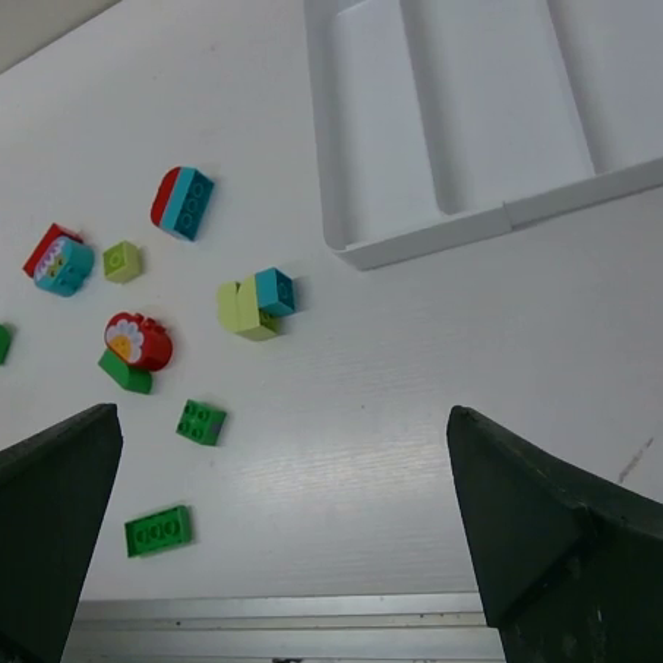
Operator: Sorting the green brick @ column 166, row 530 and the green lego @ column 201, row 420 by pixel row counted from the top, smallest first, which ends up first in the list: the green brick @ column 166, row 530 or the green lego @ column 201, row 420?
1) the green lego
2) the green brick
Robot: 1
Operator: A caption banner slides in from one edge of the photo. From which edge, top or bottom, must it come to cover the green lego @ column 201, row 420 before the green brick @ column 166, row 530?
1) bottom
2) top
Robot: 2
